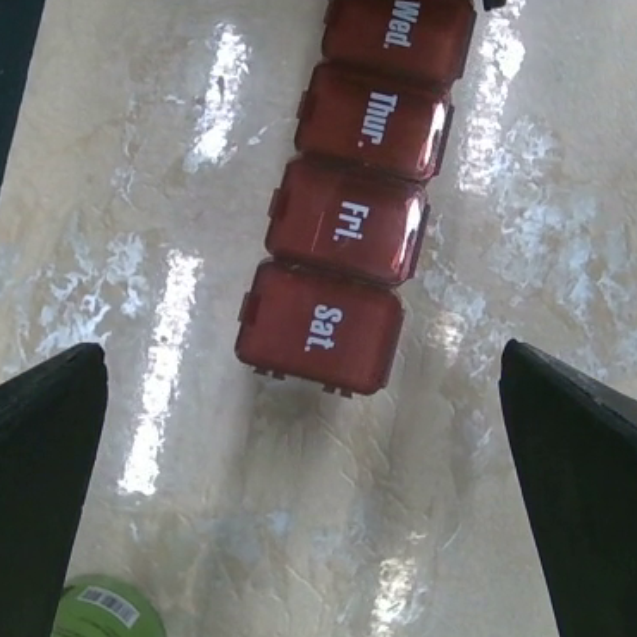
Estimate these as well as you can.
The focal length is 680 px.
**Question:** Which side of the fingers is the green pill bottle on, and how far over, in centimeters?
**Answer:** 5.7 centimetres left, roughly.

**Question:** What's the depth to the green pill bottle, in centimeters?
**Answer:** Its depth is about 19.8 centimetres.

